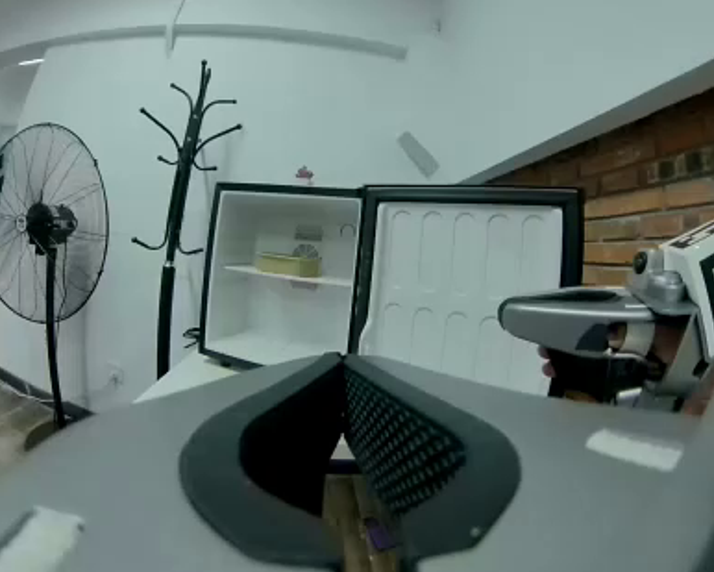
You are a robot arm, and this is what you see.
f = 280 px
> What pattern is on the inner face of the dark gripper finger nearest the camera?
It has a grid of small raised or perforated marks.
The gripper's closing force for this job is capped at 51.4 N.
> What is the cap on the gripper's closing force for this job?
51.4 N
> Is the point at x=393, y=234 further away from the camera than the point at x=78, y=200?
no
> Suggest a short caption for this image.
Gripper facing an open mini fridge
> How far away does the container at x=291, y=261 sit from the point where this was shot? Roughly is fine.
~0.67 metres
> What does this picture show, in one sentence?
A gripper's-eye view of a room with an open mini fridge holding a yellowish container, flanked by a black coat rack and a standing fan on the left and a brick wall and another gripper on the right.
